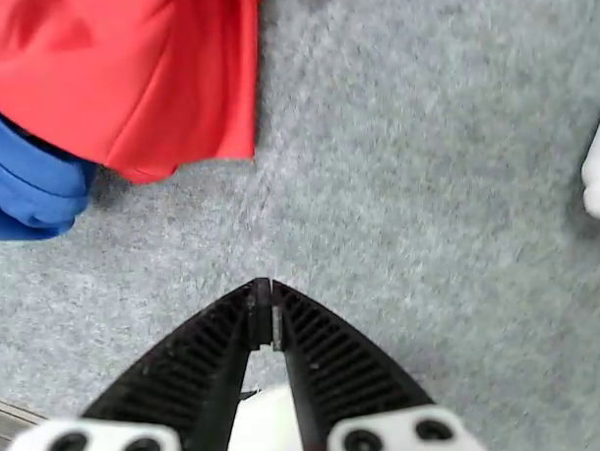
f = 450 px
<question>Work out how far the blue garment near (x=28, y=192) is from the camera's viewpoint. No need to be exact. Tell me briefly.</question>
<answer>Close to 17 cm.</answer>
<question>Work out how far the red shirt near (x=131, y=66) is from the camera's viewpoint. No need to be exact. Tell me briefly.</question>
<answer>Close to 15 cm.</answer>
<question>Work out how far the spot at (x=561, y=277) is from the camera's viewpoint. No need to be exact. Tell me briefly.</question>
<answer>Close to 25 cm.</answer>
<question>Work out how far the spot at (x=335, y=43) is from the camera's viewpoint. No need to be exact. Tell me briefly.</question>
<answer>Close to 21 cm.</answer>
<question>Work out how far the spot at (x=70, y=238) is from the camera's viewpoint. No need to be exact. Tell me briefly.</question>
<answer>Close to 25 cm.</answer>
